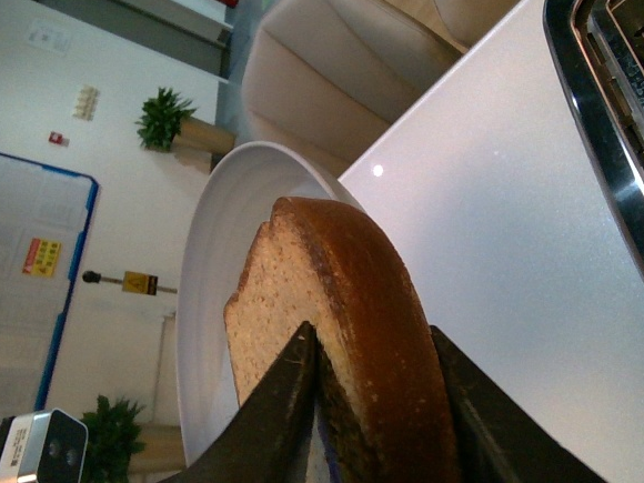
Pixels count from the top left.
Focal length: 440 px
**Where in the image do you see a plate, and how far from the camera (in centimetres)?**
(x=215, y=258), 25 cm

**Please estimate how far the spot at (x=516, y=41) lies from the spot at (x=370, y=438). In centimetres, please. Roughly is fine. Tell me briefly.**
About 55 cm apart.

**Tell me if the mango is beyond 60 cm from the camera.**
I don't see the mango anywhere in the frame.

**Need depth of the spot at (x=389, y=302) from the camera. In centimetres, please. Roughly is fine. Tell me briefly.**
8 cm from the camera.

